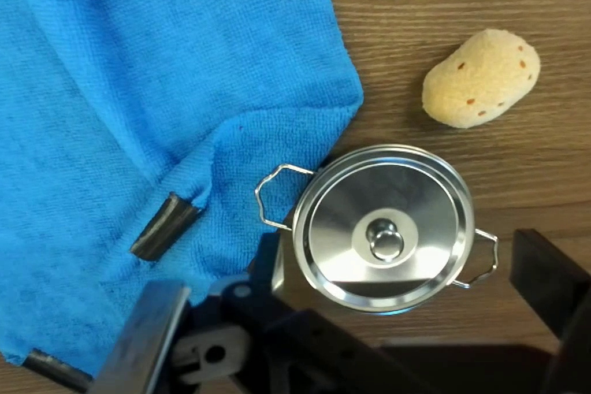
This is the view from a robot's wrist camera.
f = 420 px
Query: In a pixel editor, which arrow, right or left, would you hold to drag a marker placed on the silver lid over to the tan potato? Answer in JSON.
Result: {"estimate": "right"}
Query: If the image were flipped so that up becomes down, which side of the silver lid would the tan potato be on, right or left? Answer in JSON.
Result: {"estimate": "right"}
